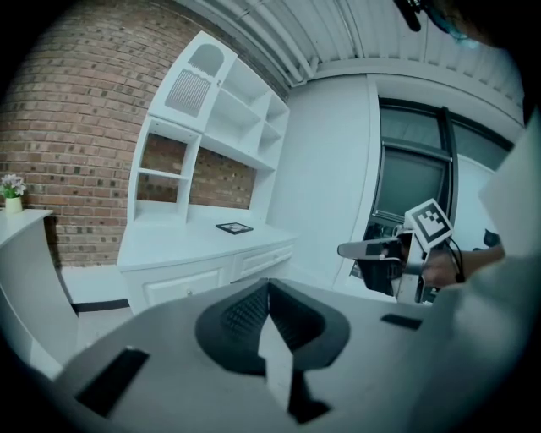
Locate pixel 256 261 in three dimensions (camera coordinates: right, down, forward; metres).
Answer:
(-0.063, 0.231, 0.628)

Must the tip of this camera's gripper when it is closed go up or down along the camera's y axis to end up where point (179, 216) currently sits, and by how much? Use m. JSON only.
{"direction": "up", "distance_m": 0.052}

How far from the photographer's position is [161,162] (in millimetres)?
665

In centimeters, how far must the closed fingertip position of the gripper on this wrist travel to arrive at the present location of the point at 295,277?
135.3

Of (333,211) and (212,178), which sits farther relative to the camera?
(333,211)

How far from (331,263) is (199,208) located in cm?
124.1

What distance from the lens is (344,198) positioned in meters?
1.046

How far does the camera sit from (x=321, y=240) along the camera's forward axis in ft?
3.780

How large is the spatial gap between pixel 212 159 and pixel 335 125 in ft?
4.056

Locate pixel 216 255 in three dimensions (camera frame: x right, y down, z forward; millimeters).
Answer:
(-188, 142, 431)

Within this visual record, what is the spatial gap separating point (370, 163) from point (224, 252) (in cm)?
130.3

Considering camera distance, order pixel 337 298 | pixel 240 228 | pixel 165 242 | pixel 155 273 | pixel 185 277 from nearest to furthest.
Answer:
pixel 337 298 < pixel 155 273 < pixel 185 277 < pixel 165 242 < pixel 240 228

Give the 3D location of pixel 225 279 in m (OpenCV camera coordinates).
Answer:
(-0.182, 0.263, 0.487)

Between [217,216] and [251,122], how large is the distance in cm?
83.0

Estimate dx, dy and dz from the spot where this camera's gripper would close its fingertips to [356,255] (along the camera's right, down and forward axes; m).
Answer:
(0.134, 0.011, 0.070)

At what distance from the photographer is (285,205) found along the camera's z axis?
53.60 inches

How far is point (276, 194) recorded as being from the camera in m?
1.420

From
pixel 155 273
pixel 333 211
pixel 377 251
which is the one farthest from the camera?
pixel 333 211

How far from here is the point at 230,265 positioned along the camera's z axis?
1.610ft

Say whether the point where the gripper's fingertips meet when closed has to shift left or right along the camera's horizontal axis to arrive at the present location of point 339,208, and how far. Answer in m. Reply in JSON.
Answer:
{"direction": "right", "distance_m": 0.630}

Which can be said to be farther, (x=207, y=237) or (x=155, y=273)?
(x=207, y=237)

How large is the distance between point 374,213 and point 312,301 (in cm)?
148.1

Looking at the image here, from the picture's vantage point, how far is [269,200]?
1165 mm

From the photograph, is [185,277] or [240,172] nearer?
[185,277]

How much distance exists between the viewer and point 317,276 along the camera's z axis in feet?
3.812

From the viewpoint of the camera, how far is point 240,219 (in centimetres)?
109.3

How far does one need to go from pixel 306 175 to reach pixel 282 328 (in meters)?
1.313
